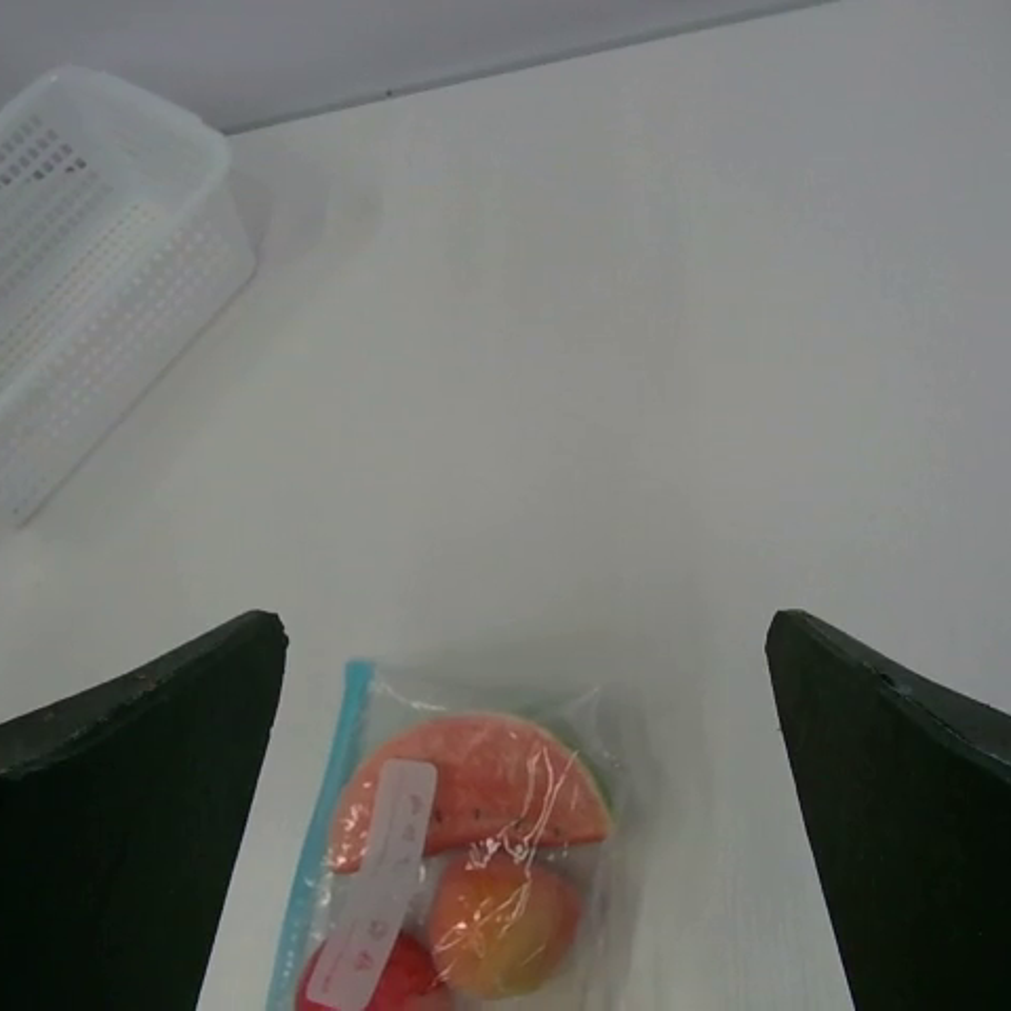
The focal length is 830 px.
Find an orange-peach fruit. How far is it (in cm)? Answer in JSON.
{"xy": [502, 923], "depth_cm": 35.0}
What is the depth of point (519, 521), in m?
0.495
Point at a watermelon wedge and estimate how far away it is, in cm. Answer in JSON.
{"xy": [470, 784], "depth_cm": 38.9}
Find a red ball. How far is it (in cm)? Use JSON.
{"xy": [375, 982], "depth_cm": 34.9}
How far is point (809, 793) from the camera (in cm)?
12.8
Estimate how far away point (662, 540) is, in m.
0.467
